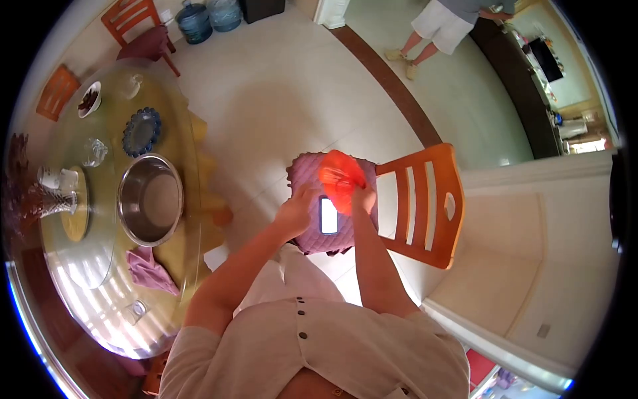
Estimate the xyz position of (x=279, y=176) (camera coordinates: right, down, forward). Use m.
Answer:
(-0.213, -0.159, 1.272)

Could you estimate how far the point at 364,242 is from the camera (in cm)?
47.8

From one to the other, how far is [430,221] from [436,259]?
141 mm

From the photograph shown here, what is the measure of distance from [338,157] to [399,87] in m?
1.300

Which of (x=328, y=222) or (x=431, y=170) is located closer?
(x=431, y=170)

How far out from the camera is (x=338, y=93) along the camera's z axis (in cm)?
124.5

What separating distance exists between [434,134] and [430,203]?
1190 mm

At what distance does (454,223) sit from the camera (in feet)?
1.812

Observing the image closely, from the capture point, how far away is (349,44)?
1359mm

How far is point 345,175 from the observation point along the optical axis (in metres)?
0.636

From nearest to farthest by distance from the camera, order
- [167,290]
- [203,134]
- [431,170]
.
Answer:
[167,290]
[431,170]
[203,134]

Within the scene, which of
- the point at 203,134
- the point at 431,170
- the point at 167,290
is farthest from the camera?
the point at 203,134

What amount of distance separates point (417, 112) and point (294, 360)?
1.809 m

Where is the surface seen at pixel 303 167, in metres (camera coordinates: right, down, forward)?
(-0.047, -0.153, 0.906)

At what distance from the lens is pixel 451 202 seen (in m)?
0.571

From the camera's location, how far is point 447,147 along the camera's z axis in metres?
0.555

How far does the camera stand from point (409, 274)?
4.543 ft

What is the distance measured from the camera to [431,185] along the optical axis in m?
0.654

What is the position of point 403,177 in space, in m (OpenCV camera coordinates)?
(0.378, -0.103, 0.800)

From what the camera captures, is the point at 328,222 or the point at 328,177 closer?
the point at 328,177

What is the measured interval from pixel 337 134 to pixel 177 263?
1.124 metres

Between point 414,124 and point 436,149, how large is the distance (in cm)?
105.7

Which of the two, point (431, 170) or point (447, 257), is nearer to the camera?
point (447, 257)
